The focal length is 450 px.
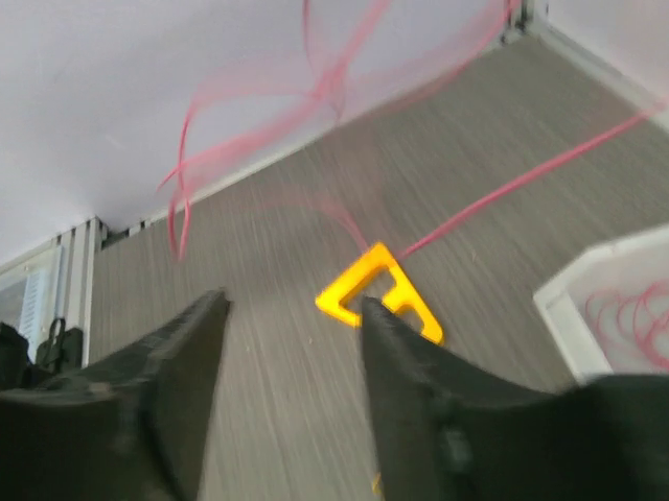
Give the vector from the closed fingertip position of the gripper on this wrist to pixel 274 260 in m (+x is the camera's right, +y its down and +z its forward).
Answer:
(-0.060, -0.005, 0.401)

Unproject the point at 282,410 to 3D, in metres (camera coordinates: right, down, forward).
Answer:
(-0.051, 0.158, 0.440)

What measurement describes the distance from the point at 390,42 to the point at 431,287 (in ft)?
1.277

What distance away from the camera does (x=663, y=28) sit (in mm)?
471

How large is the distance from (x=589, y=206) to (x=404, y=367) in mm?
446

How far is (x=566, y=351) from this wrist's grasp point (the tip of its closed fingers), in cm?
29.3

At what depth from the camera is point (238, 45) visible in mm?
590

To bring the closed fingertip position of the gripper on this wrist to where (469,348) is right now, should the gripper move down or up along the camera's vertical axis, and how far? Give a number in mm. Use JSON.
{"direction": "down", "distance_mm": 71}

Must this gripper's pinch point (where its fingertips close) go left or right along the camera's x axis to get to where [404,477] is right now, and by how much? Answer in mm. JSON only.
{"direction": "right", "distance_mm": 27}

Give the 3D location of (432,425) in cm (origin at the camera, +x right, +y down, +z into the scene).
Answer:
(1.4, 2.5, 6.5)

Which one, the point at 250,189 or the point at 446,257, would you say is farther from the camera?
the point at 250,189

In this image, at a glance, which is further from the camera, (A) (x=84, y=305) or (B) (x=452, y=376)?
(A) (x=84, y=305)

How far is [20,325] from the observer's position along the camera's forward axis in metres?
0.633

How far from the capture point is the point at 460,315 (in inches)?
17.28

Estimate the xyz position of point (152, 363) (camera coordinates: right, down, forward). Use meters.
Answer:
(-0.035, 0.022, 0.084)

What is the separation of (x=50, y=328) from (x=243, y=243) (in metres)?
0.298

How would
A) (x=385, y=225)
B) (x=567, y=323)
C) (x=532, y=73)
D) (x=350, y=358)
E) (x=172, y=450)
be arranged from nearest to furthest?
(x=172, y=450) → (x=567, y=323) → (x=350, y=358) → (x=385, y=225) → (x=532, y=73)

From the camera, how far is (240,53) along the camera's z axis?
1.963 feet

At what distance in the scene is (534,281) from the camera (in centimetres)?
43.5

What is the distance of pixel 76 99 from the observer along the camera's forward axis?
57.4 cm

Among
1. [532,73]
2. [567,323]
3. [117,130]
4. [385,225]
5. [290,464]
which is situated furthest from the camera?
[117,130]

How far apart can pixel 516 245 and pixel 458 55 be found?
37.8cm

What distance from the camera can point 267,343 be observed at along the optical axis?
48.7 centimetres

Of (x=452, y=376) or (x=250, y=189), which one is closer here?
(x=452, y=376)

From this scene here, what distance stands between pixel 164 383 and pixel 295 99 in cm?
64.9

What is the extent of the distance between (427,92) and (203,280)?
1.286ft

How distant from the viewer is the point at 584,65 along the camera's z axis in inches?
22.19
